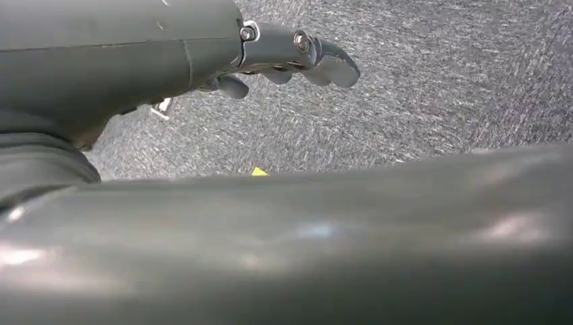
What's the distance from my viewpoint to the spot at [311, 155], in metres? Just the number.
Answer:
0.450
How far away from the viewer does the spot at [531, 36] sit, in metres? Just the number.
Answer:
0.327
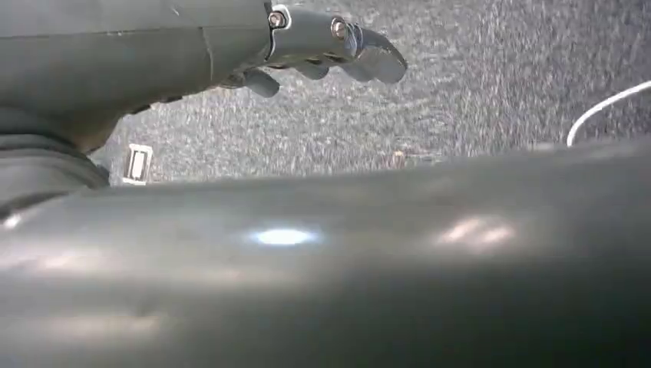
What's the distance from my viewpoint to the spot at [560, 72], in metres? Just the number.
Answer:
0.361
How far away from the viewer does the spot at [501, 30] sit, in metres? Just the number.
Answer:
0.390
